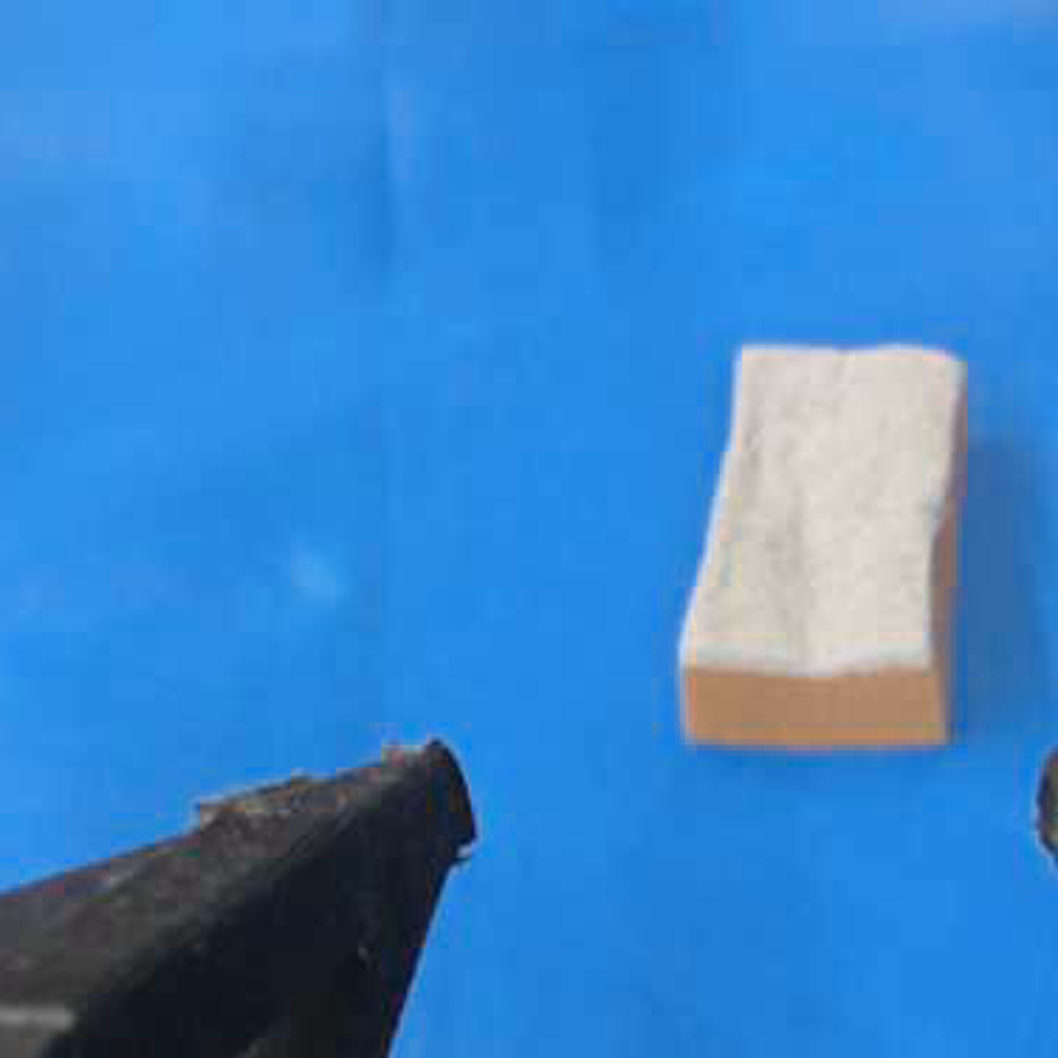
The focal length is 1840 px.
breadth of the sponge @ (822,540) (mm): 58
